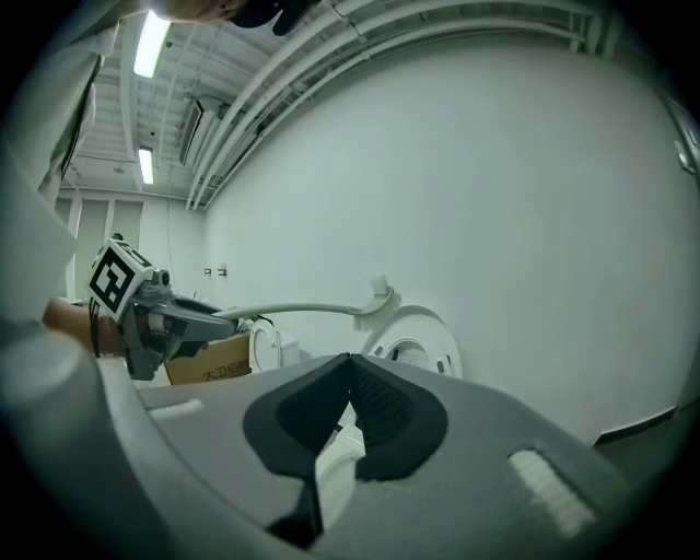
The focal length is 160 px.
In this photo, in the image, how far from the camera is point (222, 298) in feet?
6.222

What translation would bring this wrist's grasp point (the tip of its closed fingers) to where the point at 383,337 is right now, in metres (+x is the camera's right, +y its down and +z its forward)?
(0.129, 0.172, 0.472)

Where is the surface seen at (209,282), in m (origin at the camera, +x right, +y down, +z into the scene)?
(-2.415, 0.118, 2.347)

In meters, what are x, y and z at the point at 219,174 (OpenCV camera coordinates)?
(-1.882, -1.463, 1.795)

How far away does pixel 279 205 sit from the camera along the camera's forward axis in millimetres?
1092

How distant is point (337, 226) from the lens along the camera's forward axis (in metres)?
0.799

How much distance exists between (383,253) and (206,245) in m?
3.451

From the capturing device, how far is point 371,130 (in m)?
0.675

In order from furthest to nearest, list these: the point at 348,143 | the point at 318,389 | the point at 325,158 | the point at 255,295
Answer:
1. the point at 255,295
2. the point at 325,158
3. the point at 348,143
4. the point at 318,389

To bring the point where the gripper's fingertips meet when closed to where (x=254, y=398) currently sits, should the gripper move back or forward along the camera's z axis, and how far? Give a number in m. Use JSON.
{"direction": "back", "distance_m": 0.052}

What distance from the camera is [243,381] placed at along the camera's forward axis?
0.213 ft

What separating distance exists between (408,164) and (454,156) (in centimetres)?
18.5

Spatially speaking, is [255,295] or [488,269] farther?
[255,295]

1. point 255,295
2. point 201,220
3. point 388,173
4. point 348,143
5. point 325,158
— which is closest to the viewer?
point 388,173

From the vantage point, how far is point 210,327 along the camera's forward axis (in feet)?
0.500

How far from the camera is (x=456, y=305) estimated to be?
1.691ft

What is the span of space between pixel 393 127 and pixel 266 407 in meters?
0.967

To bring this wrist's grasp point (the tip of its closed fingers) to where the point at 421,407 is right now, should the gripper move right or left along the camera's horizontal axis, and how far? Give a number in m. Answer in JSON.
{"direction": "right", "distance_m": 0.035}

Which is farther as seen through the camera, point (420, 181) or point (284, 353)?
point (284, 353)

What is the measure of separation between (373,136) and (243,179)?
1.643 m

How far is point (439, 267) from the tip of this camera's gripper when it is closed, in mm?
554

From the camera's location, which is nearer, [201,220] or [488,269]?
[488,269]

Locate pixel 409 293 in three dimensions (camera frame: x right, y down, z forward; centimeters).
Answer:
(22.7, 6.8, 61.0)

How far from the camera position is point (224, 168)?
170.0cm

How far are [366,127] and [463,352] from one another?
111.3 cm

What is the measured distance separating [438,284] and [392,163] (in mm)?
542

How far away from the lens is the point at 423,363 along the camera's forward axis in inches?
20.47
